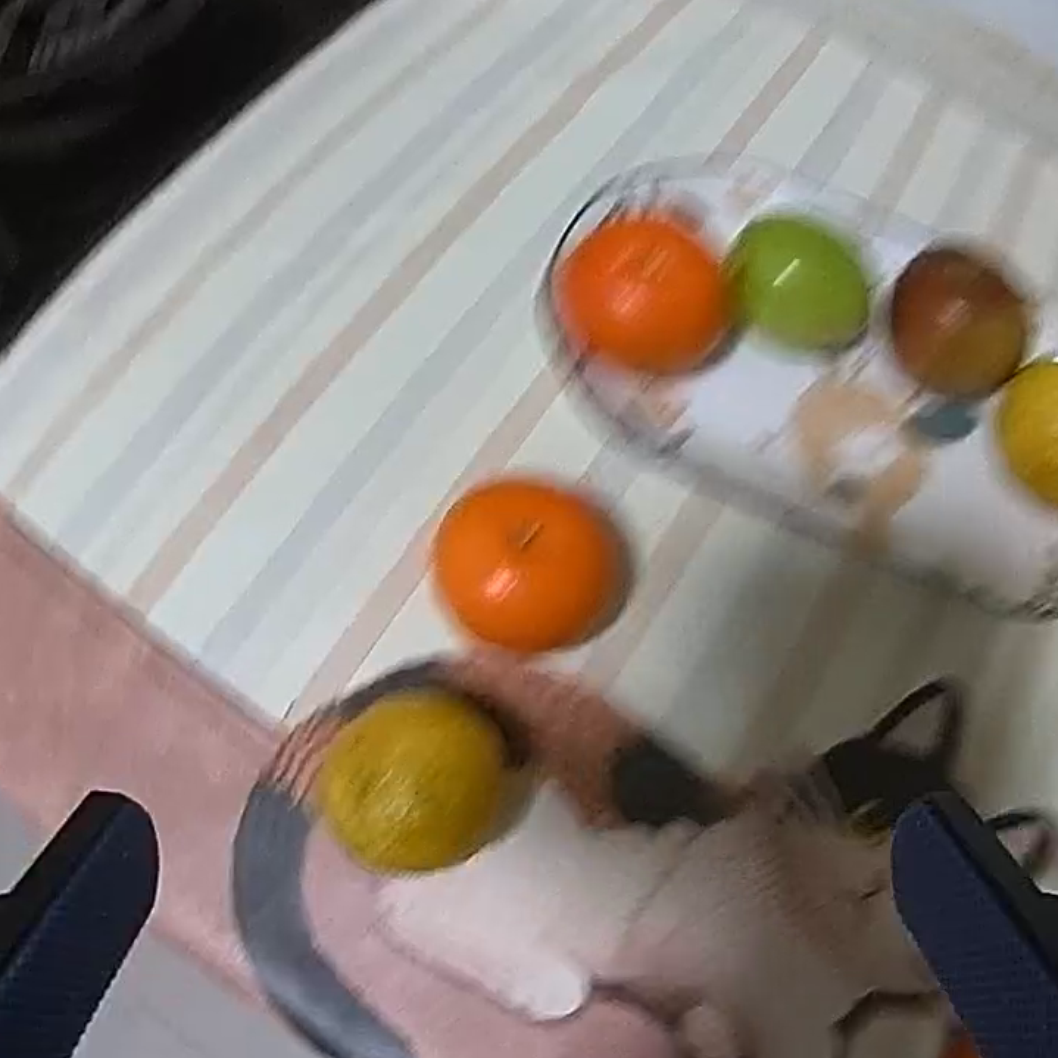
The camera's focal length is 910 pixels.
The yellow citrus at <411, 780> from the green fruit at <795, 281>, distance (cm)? 22.6
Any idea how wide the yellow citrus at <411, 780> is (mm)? 57
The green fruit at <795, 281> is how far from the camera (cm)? 32.3
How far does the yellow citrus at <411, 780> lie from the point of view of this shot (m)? 0.256
